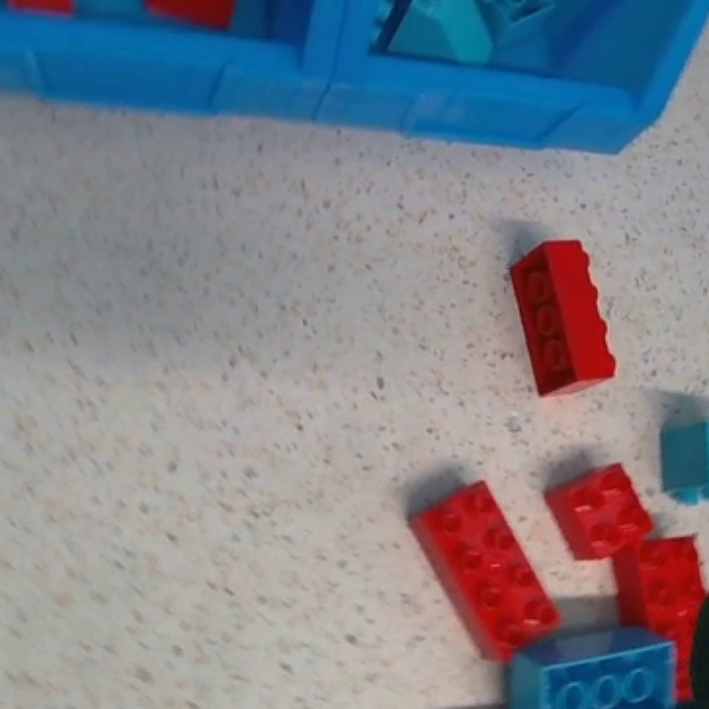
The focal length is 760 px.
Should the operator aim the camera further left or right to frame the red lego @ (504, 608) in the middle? right
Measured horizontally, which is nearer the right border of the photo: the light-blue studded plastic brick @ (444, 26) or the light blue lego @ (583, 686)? the light blue lego
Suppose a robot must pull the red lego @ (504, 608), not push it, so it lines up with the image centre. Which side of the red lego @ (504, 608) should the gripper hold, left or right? left
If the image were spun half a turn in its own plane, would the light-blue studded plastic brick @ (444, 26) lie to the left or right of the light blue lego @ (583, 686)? right
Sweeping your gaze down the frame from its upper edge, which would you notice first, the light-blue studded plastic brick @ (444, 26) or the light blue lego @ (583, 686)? the light-blue studded plastic brick
